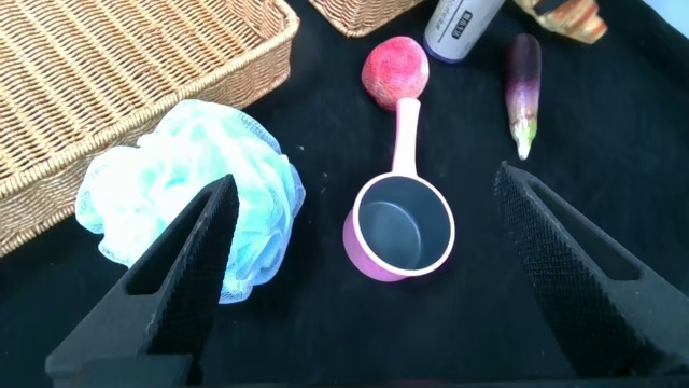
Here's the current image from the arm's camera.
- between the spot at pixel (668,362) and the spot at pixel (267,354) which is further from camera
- The spot at pixel (267,354)
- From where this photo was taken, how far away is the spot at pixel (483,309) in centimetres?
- Approx. 32.5 cm
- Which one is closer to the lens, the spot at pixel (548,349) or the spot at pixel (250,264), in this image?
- The spot at pixel (250,264)
